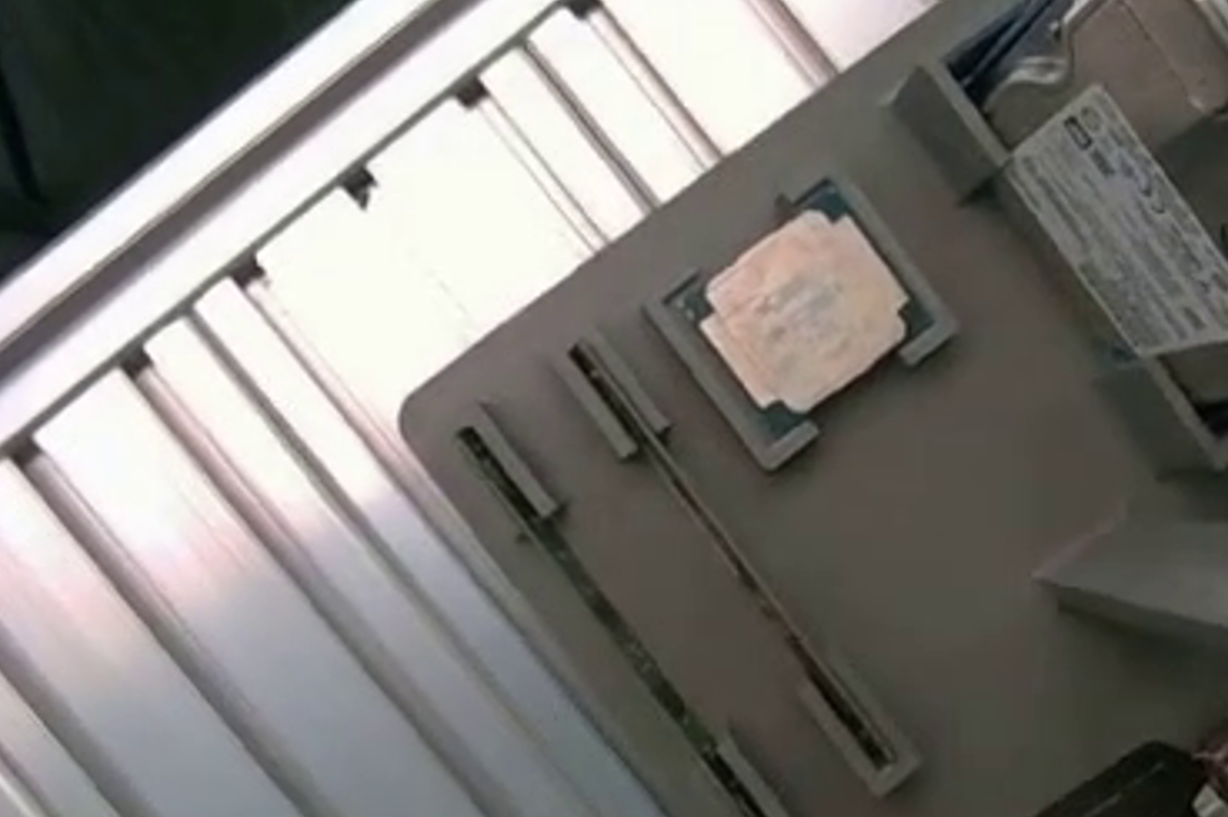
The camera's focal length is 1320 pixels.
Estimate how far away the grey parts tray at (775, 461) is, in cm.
36.3
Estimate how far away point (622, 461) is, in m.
0.359
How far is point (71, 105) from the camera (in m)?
1.172
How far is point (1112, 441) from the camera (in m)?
0.362
